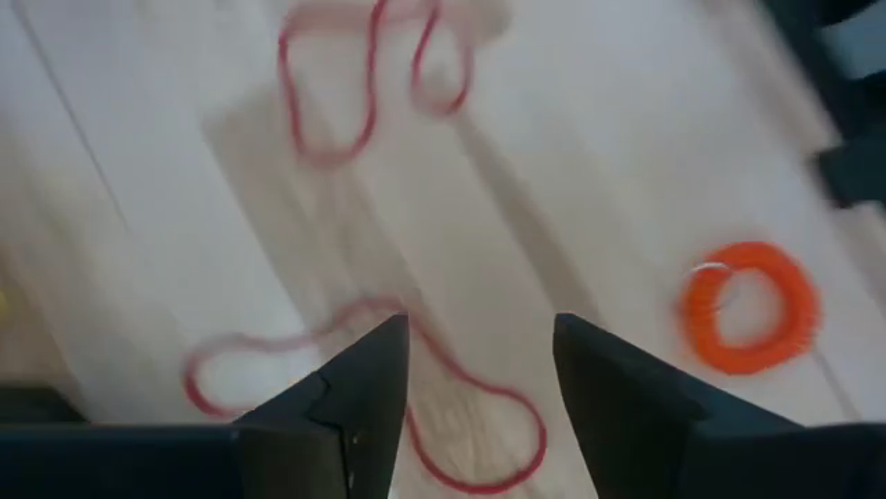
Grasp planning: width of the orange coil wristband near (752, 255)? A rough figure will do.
5 cm
